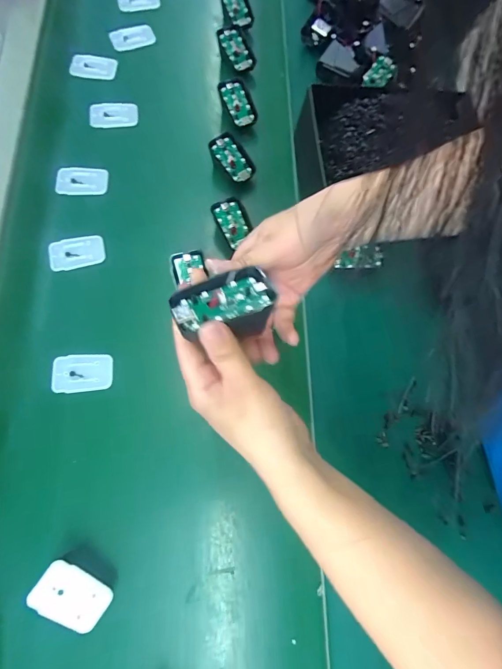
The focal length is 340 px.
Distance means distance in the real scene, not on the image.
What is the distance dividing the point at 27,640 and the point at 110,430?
22.7 centimetres

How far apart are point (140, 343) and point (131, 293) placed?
11.5 centimetres

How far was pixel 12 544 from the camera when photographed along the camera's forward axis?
0.40 metres

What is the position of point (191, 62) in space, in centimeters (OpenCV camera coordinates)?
(-10.2, -46.6, 58.9)

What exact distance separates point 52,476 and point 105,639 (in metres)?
0.19

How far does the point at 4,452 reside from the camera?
0.44m

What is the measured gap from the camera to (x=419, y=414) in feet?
1.38

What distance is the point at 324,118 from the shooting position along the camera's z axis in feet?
1.48

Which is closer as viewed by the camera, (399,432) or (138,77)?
(399,432)

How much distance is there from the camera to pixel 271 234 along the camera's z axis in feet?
0.84

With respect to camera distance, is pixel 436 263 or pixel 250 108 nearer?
pixel 436 263

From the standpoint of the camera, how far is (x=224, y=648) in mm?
350

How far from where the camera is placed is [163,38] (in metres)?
0.57

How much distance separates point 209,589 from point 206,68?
770 mm

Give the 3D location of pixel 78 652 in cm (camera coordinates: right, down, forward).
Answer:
(-18.0, 33.3, 35.8)

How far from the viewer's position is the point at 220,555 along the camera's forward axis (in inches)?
14.69

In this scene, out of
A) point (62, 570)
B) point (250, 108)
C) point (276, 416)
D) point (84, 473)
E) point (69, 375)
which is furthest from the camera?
point (250, 108)

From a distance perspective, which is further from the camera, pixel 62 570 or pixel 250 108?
pixel 250 108

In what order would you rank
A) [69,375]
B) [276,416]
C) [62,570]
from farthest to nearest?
1. [69,375]
2. [62,570]
3. [276,416]

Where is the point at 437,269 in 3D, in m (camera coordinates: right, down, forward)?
(0.240, -0.084, 0.441)

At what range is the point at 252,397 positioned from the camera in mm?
217

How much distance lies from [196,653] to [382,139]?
611 mm

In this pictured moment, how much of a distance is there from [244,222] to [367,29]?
1.357 ft
